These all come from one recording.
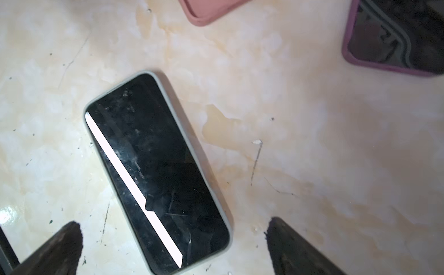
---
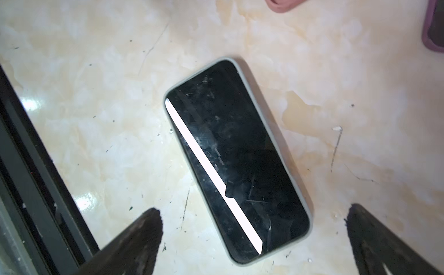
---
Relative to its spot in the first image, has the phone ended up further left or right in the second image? right
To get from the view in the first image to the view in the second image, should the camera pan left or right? left
